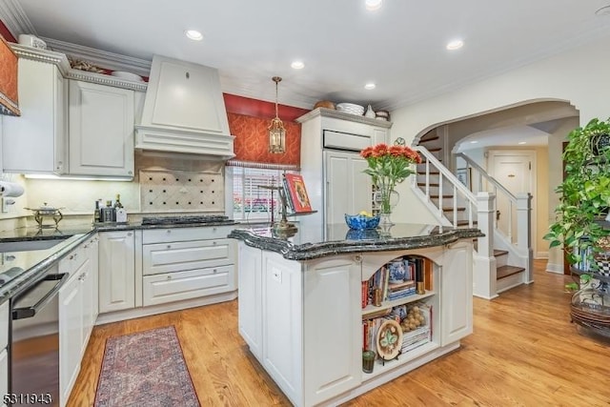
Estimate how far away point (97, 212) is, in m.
3.051
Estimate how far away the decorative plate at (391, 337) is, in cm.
185.5
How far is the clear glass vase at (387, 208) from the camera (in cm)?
236.7
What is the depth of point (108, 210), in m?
3.056
